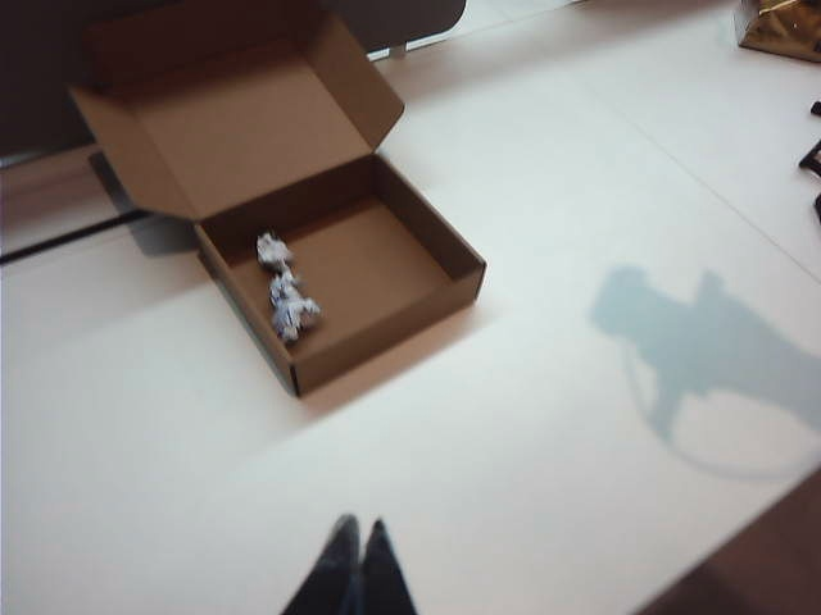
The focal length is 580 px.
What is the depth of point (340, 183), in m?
0.625
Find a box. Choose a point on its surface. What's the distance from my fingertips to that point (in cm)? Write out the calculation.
Where the fingertips would meet: at (364, 542), depth ≈ 9.5 cm
Box: at (237, 115), depth ≈ 62.2 cm
Ahead = object depth - fingertip depth = 62.2 - 9.5 = 52.7 cm
Right of the fingertips ≈ -18.6 cm
Down from the fingertips ≈ -24.4 cm
Distance = √(ahead² + right² + down²) = √(52.7² + (-18.6)² + (-24.4)²) = 61.0 cm
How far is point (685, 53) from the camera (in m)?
0.897
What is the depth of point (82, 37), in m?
0.570
